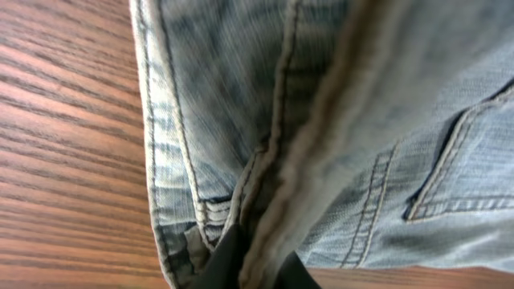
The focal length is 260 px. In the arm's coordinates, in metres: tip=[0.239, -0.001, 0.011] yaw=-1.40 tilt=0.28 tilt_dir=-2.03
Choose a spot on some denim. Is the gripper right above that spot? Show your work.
Denim: at (329, 103)
Where the gripper would land: (244, 196)
Gap right in the image ~ 0.030 m
Gap up in the image ~ 0.041 m
Image right, in the arm's axes = (cos(yaw), sin(yaw)) = (cos(-1.40), sin(-1.40)) = (0.170, -0.985)
Image up, in the arm's axes = (-sin(yaw), cos(yaw)) = (0.985, 0.170)
Move = gap right * image right + gap up * image up = 0.030 * (0.170, -0.985) + 0.041 * (0.985, 0.170) = (0.045, -0.023) m
Goal = tip + move = (0.239, -0.001) + (0.045, -0.023) = (0.284, -0.024) m
Length of the move = sqrt(0.045**2 + (-0.023)**2) = 0.051 m
Lined up (within 0.02 m)? 0.051 >= 0.02, so no
